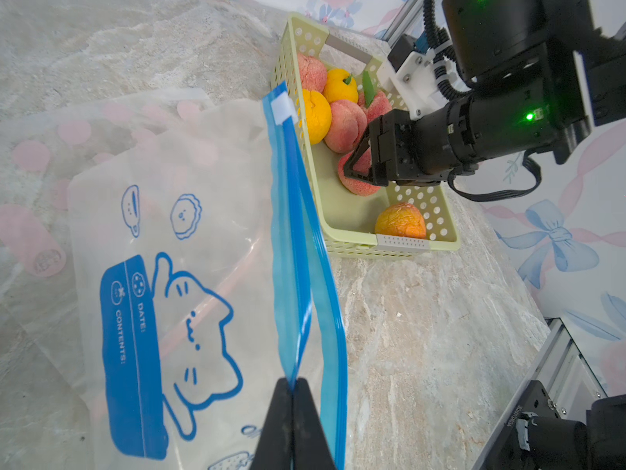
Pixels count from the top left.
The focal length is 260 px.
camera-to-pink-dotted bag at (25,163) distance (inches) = 8
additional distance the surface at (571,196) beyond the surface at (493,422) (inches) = 6
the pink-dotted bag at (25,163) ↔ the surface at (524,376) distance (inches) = 27
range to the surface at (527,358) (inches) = 19
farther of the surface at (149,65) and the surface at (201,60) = surface at (201,60)
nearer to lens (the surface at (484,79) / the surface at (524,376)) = surface at (484,79)
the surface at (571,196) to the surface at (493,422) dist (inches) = 17
